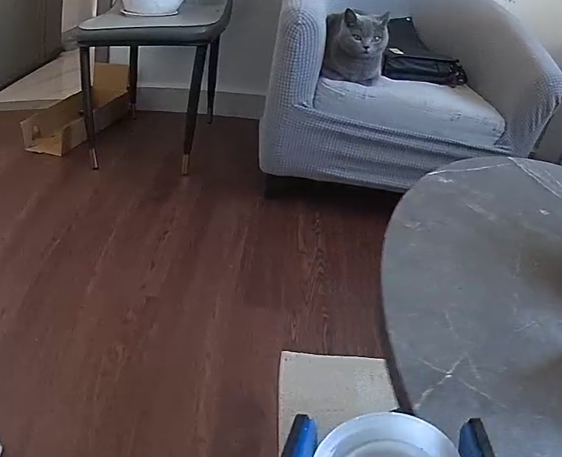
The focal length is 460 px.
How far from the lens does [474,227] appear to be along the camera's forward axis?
10.62 inches

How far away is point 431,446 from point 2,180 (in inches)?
59.33

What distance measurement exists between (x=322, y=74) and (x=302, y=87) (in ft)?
0.21

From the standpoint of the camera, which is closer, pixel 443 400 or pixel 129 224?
pixel 443 400

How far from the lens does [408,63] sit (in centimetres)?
113.4

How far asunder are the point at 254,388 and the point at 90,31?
100.7 cm

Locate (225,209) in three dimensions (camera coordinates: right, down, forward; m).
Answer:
(-0.147, -0.053, 1.194)

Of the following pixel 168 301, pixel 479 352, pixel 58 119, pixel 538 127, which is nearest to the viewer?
pixel 479 352

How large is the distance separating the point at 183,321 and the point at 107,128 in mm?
989

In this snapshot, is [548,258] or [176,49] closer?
[548,258]

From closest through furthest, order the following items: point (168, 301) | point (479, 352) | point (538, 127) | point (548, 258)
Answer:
point (479, 352) < point (548, 258) < point (168, 301) < point (538, 127)

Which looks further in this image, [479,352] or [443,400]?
[479,352]

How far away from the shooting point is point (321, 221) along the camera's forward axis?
3.907 ft

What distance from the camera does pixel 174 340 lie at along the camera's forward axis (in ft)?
2.73

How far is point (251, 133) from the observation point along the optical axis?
1597 millimetres

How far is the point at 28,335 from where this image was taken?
31.51 inches

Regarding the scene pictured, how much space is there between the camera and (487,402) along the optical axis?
0.16m

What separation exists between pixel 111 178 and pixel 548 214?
1.22 m

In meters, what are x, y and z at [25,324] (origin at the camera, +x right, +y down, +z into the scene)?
(-0.534, 0.163, 0.821)

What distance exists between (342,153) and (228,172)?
1.305 ft

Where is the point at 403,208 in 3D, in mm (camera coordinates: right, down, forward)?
(74, -13, 274)

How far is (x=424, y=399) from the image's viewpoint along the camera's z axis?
0.16 meters

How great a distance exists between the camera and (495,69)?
1106mm
